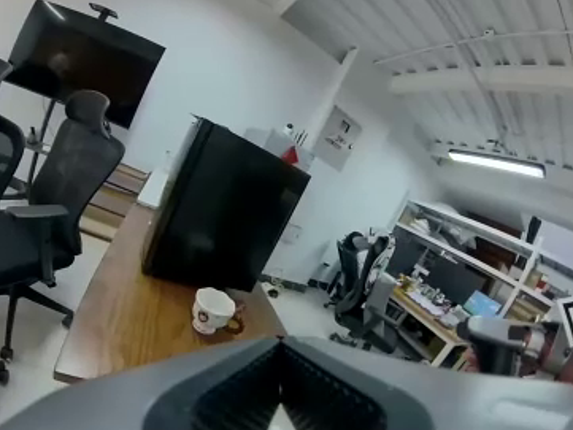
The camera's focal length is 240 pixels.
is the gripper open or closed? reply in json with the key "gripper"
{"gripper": "closed"}
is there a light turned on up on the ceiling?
yes, there is
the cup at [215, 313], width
0.108 m
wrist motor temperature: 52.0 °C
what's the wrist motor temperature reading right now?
52.0 °C
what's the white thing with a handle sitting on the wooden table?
a mug
